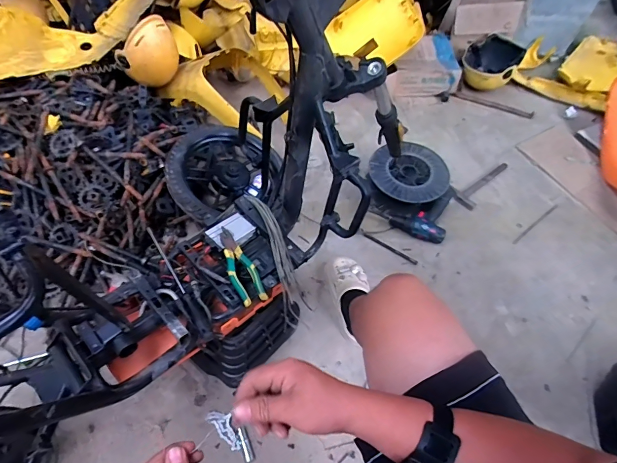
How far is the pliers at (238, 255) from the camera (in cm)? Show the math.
Edges: (224, 228), (261, 301)
Real size across the line of sight ≈ 17.9 cm
Size in pixels = √((261 - 224)² + (301 - 228)²) = 82 px
Focal length ≈ 380 px
Depth = focal length × real size / size in pixels = 380 × 17.9 / 82 = 83.0 cm
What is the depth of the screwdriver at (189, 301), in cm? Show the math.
Edges: (148, 227), (206, 341)
Real size across the line of sight ≈ 27.5 cm
Size in pixels = √((206 - 148)² + (341 - 227)²) = 128 px
Depth = focal length × real size / size in pixels = 380 × 27.5 / 128 = 81.6 cm
